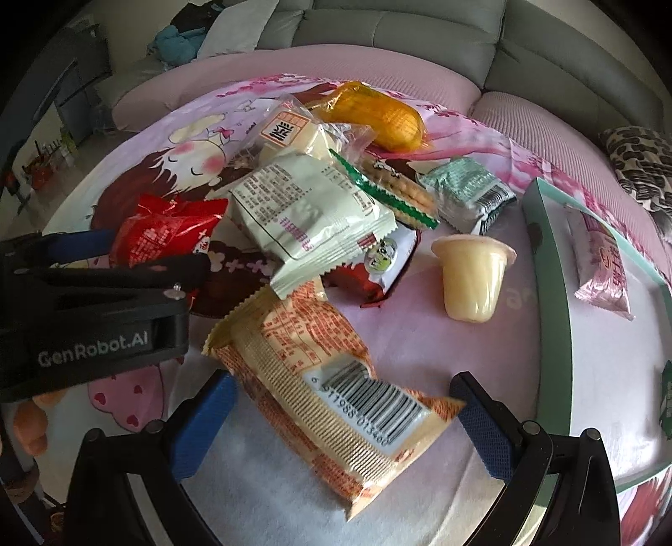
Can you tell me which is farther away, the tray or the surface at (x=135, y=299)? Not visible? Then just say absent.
tray
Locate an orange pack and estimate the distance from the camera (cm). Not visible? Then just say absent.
(x=328, y=387), 8.2 cm
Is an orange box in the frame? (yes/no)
no
